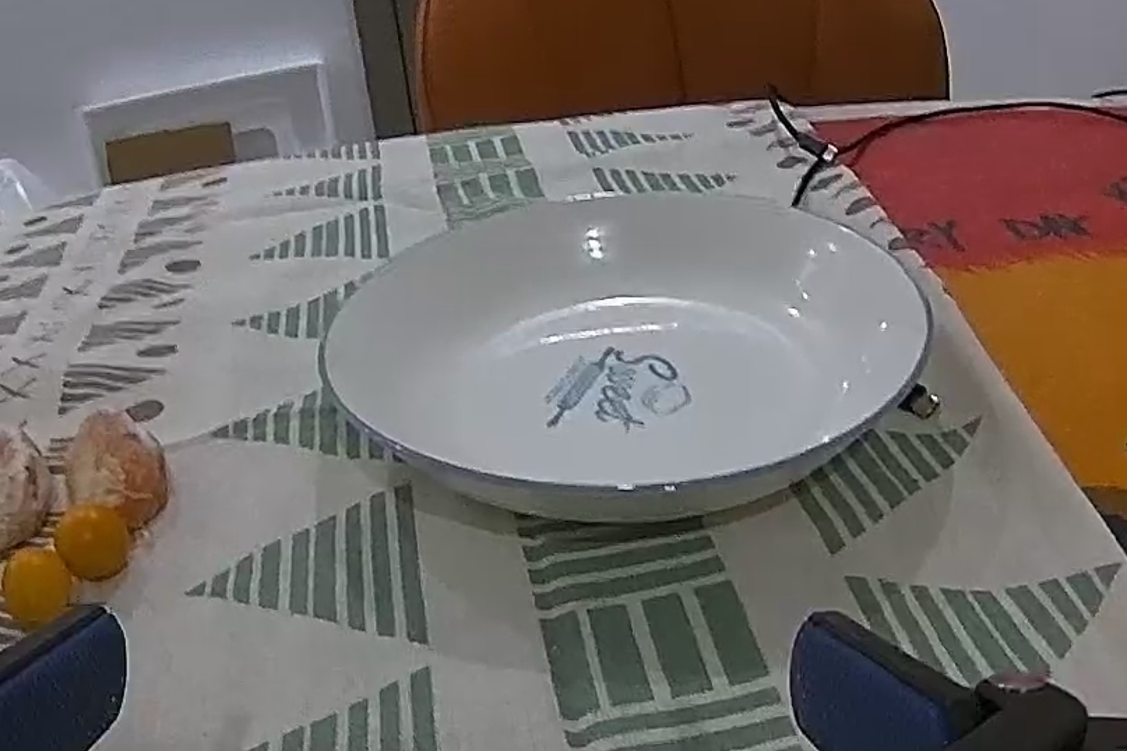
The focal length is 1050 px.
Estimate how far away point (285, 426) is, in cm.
38.6
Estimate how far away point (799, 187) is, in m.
0.518
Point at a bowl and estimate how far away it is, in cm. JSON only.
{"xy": [425, 341], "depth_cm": 39.6}
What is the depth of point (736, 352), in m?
0.381
